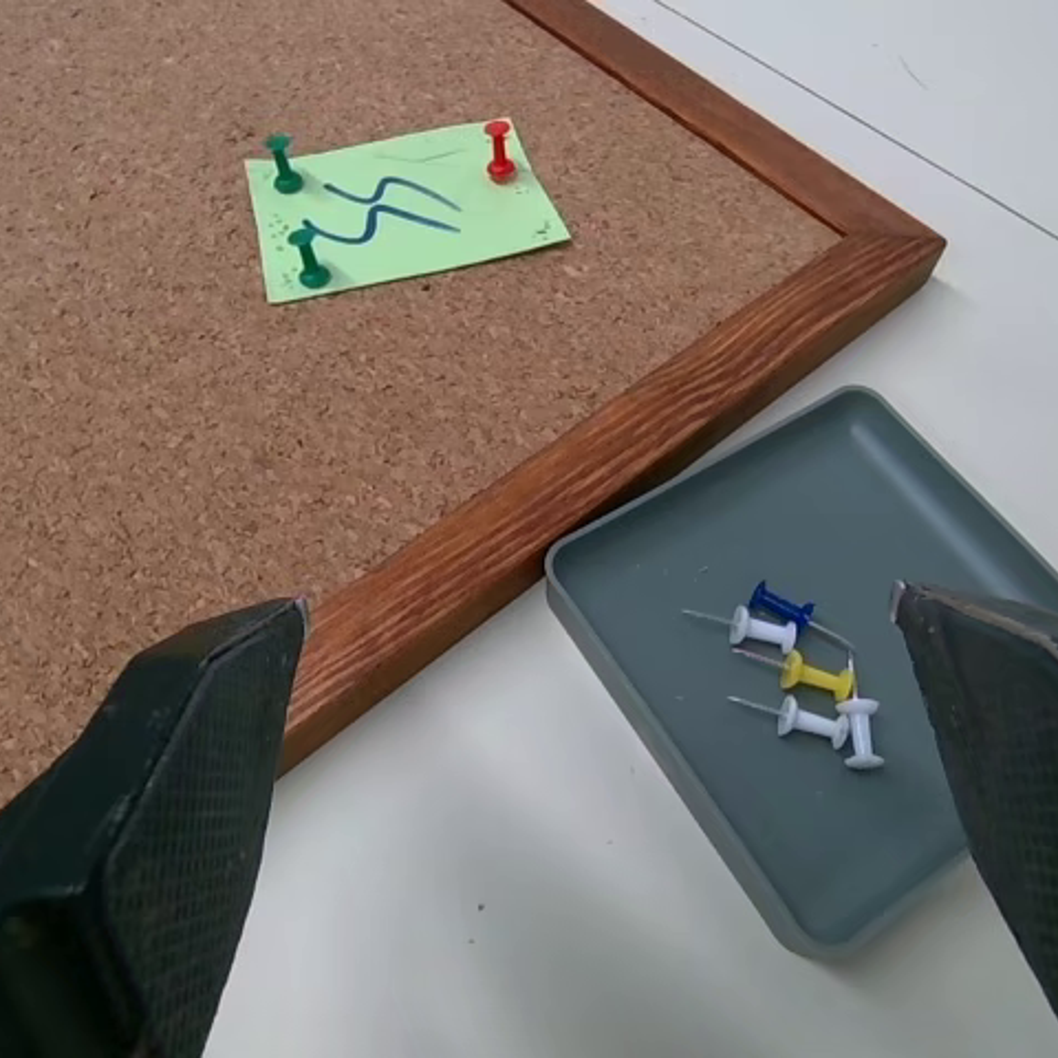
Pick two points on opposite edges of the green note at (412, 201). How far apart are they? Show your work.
Real size ≈ 7.4 cm
Edges: (255, 233), (536, 177)
Apparent size = √((536 - 255)² + (233 - 177)²) = 287 px
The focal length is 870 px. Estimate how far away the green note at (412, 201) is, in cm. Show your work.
Distance = focal length × real size / apparent size = 870 × 7.4 / 287 = 22.4 cm
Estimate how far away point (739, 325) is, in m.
0.20
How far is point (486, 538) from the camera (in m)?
0.18
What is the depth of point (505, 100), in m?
0.25
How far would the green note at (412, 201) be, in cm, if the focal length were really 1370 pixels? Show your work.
Distance = focal length × real size / apparent size = 1370 × 7.4 / 287 = 35.3 cm
